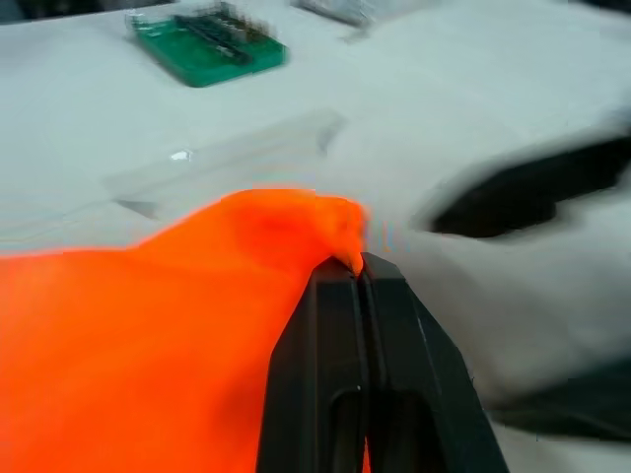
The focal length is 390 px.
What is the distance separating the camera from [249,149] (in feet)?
0.877

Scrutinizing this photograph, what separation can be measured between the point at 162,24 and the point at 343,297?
419 millimetres

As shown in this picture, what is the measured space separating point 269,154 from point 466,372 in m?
0.224

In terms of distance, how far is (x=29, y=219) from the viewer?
207 millimetres

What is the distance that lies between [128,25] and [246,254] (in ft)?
1.427

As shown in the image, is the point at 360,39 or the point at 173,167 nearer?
the point at 173,167

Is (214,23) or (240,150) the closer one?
(240,150)

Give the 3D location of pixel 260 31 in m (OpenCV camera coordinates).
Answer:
(-0.055, -0.213, 0.396)

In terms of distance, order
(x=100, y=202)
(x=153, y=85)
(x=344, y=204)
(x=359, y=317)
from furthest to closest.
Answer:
(x=153, y=85), (x=100, y=202), (x=344, y=204), (x=359, y=317)

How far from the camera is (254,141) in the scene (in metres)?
0.274

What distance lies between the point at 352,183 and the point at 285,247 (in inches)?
5.55

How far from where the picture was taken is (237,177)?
0.797ft

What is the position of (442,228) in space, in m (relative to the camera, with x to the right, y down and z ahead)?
(0.044, -0.003, 0.134)

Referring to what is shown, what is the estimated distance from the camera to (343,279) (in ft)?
0.251

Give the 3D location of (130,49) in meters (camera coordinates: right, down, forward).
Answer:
(-0.184, -0.189, 0.384)

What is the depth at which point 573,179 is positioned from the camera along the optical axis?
132mm

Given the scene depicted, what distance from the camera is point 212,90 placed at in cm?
33.0

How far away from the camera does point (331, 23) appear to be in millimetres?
479

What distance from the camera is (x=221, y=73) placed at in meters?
0.334

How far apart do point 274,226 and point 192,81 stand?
270mm

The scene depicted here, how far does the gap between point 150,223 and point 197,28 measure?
0.262 meters

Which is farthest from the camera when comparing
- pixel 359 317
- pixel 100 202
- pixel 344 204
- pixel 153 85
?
pixel 153 85

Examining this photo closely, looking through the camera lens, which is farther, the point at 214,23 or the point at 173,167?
the point at 214,23
